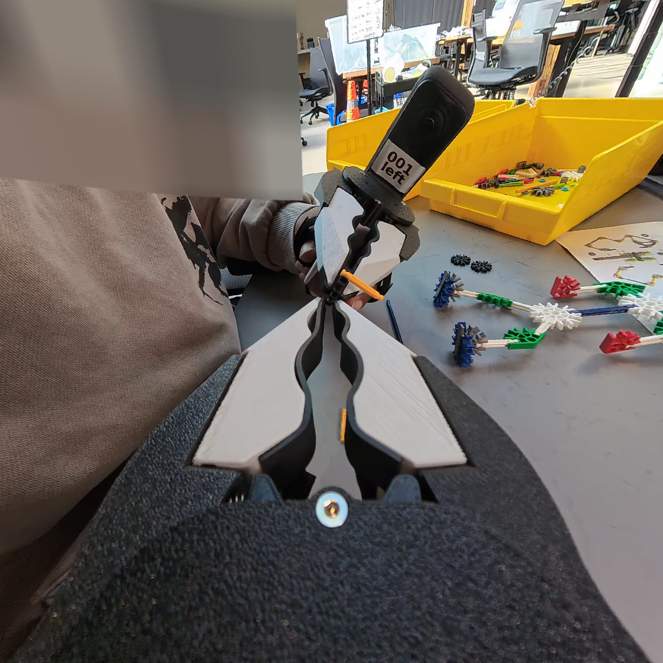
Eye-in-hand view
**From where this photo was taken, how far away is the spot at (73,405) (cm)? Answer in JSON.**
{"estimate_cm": 16.7}

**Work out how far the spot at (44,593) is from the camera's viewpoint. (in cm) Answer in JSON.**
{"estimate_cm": 16.3}

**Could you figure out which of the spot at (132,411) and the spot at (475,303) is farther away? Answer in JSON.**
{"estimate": "spot at (475,303)"}

